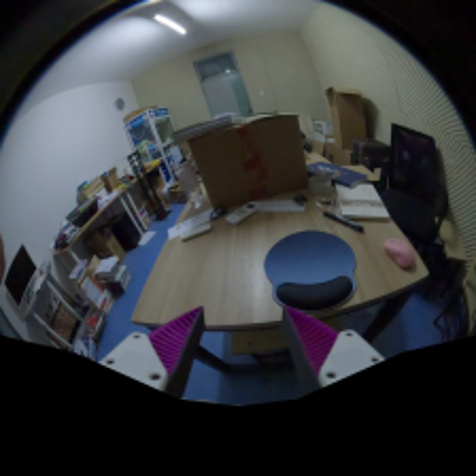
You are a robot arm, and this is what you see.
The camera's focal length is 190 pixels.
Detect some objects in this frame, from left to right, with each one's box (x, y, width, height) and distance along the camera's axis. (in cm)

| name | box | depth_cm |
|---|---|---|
| cardboard box | [76, 176, 28, 28] | 173.5 |
| cardboard box | [85, 227, 40, 34] | 173.8 |
| cardboard box | [100, 168, 21, 25] | 203.1 |
| white remote control | [181, 223, 29, 17] | 66.6 |
| cardboard box | [189, 115, 119, 93] | 64.1 |
| white remote control | [225, 202, 32, 23] | 67.1 |
| blue mouse pad | [264, 232, 93, 78] | 41.1 |
| blue book | [306, 162, 62, 25] | 66.6 |
| cardboard box | [325, 87, 43, 62] | 151.0 |
| cardboard box | [325, 142, 28, 24] | 210.4 |
| white notebook | [336, 185, 53, 34] | 53.0 |

